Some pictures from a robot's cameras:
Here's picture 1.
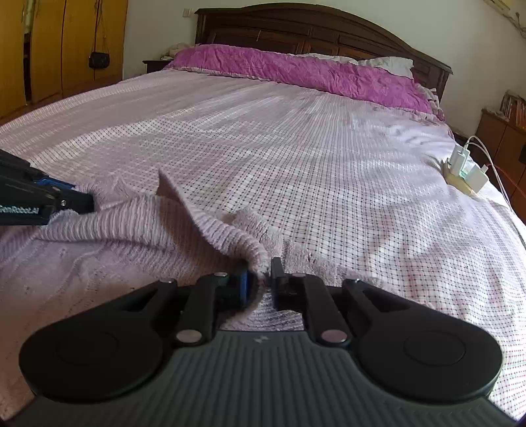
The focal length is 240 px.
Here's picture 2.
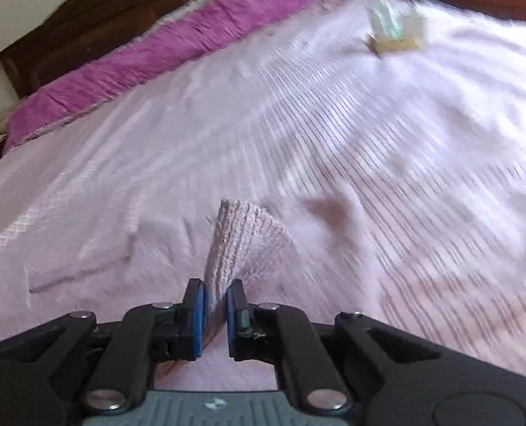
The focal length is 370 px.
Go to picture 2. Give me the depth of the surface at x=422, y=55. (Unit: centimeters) 56.7 centimetres
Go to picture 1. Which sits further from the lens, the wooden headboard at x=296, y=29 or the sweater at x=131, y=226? the wooden headboard
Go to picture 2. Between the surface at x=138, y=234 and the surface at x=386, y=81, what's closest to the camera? the surface at x=138, y=234
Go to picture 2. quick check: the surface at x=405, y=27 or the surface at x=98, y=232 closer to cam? the surface at x=98, y=232
